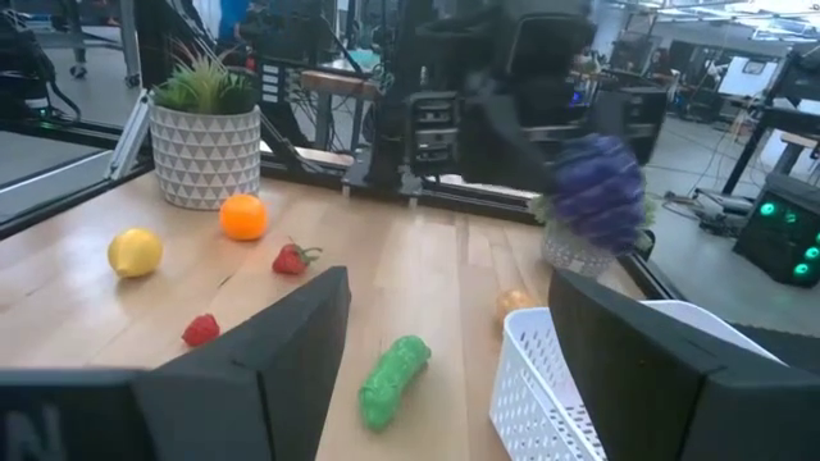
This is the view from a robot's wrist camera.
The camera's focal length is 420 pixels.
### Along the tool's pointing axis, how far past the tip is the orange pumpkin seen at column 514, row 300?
10.5 inches

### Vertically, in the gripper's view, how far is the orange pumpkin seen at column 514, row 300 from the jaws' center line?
down: 6.2 inches

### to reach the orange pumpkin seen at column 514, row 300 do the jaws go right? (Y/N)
Y

